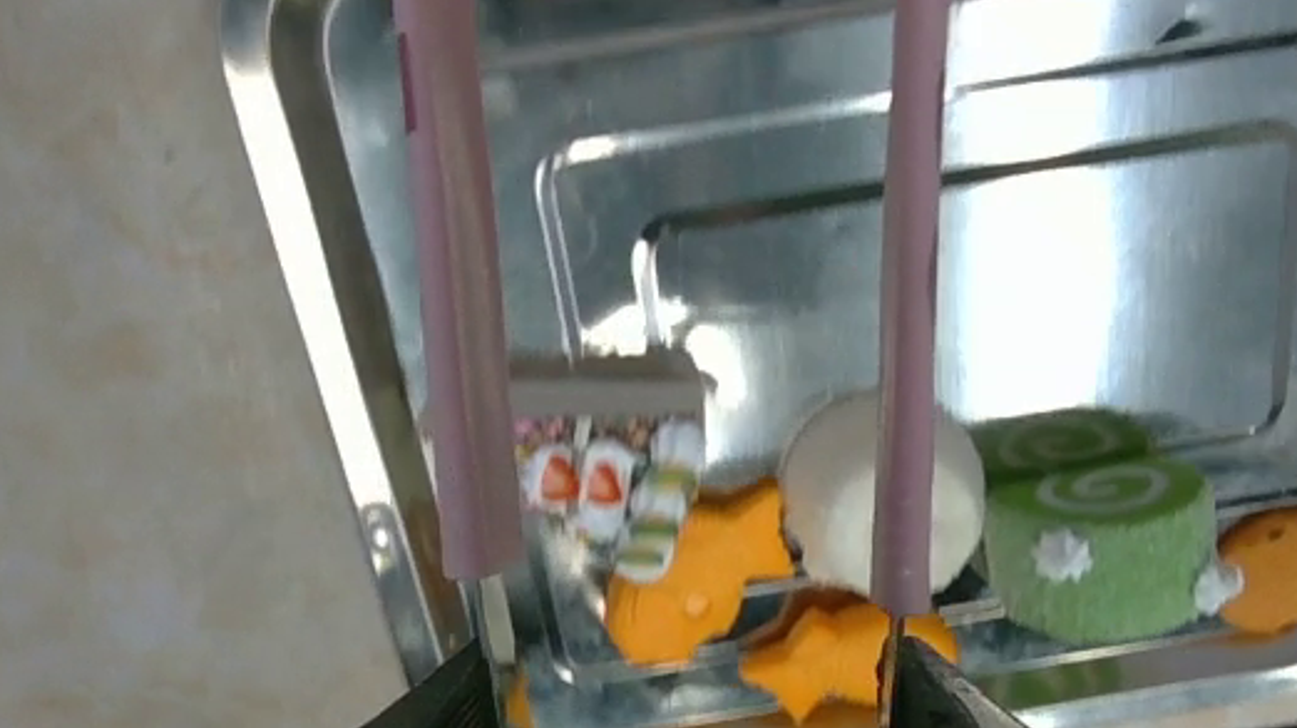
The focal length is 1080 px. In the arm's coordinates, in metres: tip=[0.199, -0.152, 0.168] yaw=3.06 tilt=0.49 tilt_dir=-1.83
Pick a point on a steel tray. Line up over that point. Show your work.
Steel tray: at (1295, 150)
Going straight down, the gripper lands at: (645, 404)
Gap right in the image ≈ 0.174 m
Gap up in the image ≈ 0.060 m
Image right, in the arm's axes = (cos(yaw), sin(yaw)) = (cos(3.06), sin(3.06)) = (-0.997, 0.082)
Image up, in the arm's axes = (-sin(yaw), cos(yaw)) = (-0.082, -0.997)
Move = gap right × image right + gap up × image up = 0.174 × (-0.997, 0.082) + 0.060 × (-0.082, -0.997) = (-0.178, -0.046) m
New position = tip + move = (0.199, -0.152) + (-0.178, -0.046) = (0.021, -0.198) m
Distance to move = √((-0.178)² + (-0.046)²) = 0.184 m
Lined up before the move (within 0.02 m)? 0.184 ≥ 0.02, so no
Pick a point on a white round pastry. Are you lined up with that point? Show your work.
White round pastry: at (828, 463)
Going straight down, the gripper lands at: (645, 404)
Gap right in the image ≈ 0.049 m
Gap up in the image ≈ -0.019 m
Image right, in the arm's axes = (cos(yaw), sin(yaw)) = (cos(3.06), sin(3.06)) = (-0.997, 0.082)
Image up, in the arm's axes = (-sin(yaw), cos(yaw)) = (-0.082, -0.997)
Move = gap right × image right + gap up × image up = 0.049 × (-0.997, 0.082) + (-0.019) × (-0.082, -0.997) = (-0.047, 0.023) m
New position = tip + move = (0.199, -0.152) + (-0.047, 0.023) = (0.152, -0.129) m
Distance to move = √((-0.047)² + 0.023²) = 0.052 m
Lined up (within 0.02 m)? 0.052 ≥ 0.02, so no
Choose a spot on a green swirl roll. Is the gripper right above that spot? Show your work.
Green swirl roll: at (1099, 535)
Going straight down, the gripper lands at: (645, 404)
Gap right in the image ≈ 0.115 m
Gap up in the image ≈ -0.031 m
Image right, in the arm's axes = (cos(yaw), sin(yaw)) = (cos(3.06), sin(3.06)) = (-0.997, 0.082)
Image up, in the arm's axes = (-sin(yaw), cos(yaw)) = (-0.082, -0.997)
Move = gap right × image right + gap up × image up = 0.115 × (-0.997, 0.082) + (-0.031) × (-0.082, -0.997) = (-0.112, 0.040) m
New position = tip + move = (0.199, -0.152) + (-0.112, 0.040) = (0.087, -0.112) m
Distance to move = √((-0.112)² + 0.040²) = 0.119 m
Lined up (within 0.02 m)? 0.119 ≥ 0.02, so no
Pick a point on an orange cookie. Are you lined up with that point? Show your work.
Orange cookie: at (1288, 547)
Going straight down, the gripper lands at: (645, 404)
Gap right in the image ≈ 0.193 m
Gap up in the image ≈ -0.052 m
Image right, in the arm's axes = (cos(yaw), sin(yaw)) = (cos(3.06), sin(3.06)) = (-0.997, 0.082)
Image up, in the arm's axes = (-sin(yaw), cos(yaw)) = (-0.082, -0.997)
Move = gap right × image right + gap up × image up = 0.193 × (-0.997, 0.082) + (-0.052) × (-0.082, -0.997) = (-0.188, 0.068) m
New position = tip + move = (0.199, -0.152) + (-0.188, 0.068) = (0.011, -0.084) m
Distance to move = √((-0.188)² + 0.068²) = 0.200 m
Lined up (within 0.02 m)? 0.200 ≥ 0.02, so no
